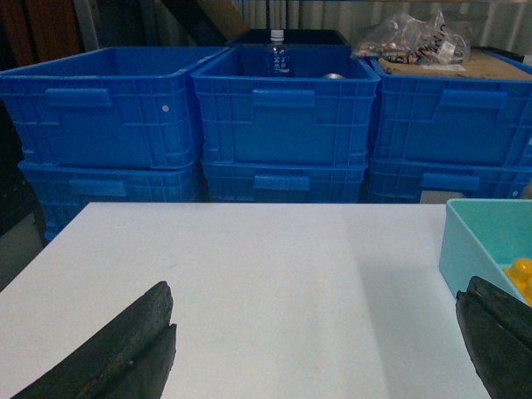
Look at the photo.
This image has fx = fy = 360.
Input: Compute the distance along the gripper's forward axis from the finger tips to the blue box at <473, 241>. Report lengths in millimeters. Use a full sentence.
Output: The axial distance from the jaws to the blue box at <473, 241> is 225 mm.
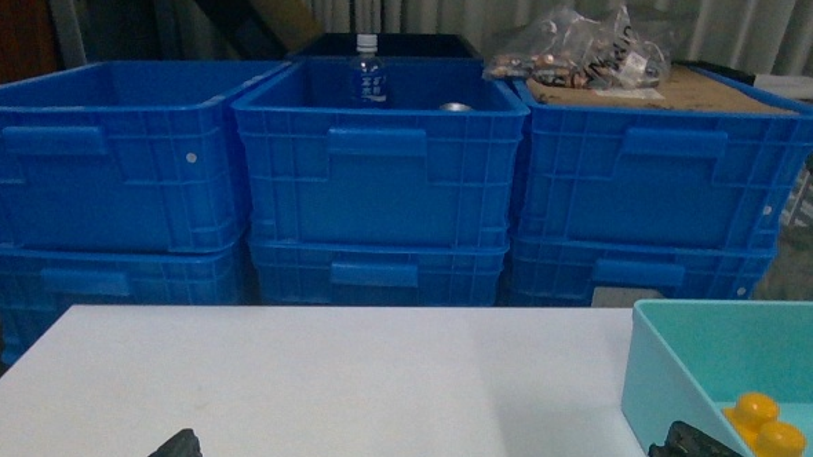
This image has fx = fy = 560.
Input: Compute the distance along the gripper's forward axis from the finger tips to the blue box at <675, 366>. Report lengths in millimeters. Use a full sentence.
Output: The axial distance from the jaws to the blue box at <675, 366> is 225 mm.
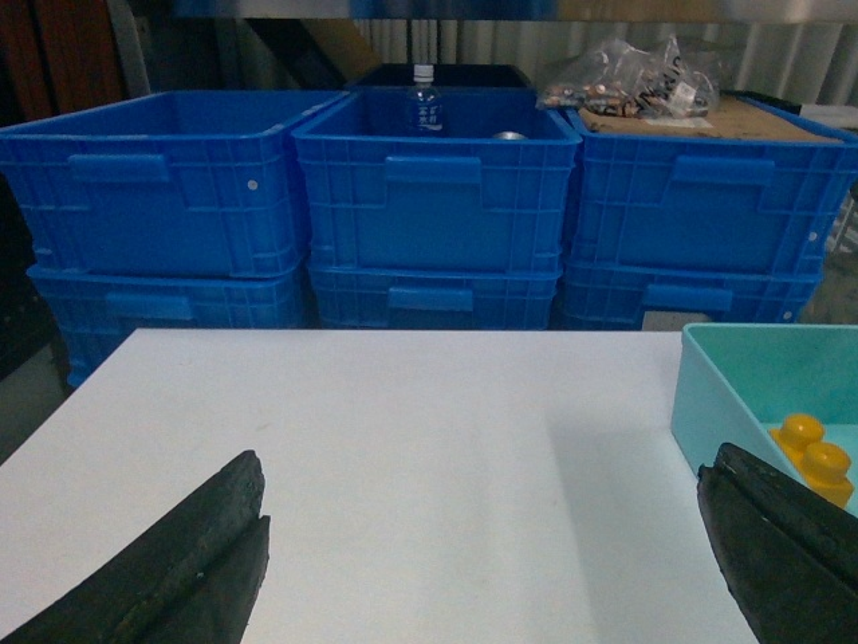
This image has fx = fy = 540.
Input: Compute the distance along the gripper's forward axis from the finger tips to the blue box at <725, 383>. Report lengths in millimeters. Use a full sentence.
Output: The axial distance from the jaws to the blue box at <725, 383> is 227 mm.
